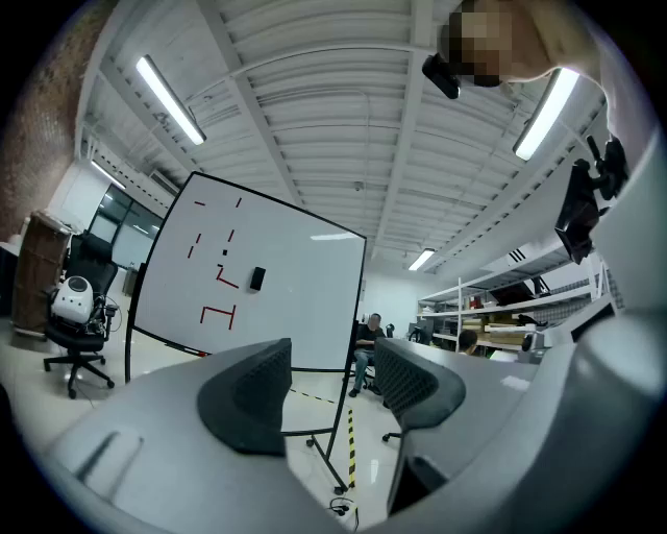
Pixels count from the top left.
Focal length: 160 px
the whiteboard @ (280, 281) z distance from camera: 80.2 centimeters
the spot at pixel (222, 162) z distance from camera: 197.2 centimeters
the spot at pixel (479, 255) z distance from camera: 262.4 centimeters
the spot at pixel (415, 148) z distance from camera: 139.6 centimeters
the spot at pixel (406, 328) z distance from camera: 384.9 centimeters
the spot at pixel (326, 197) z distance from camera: 258.3 centimeters
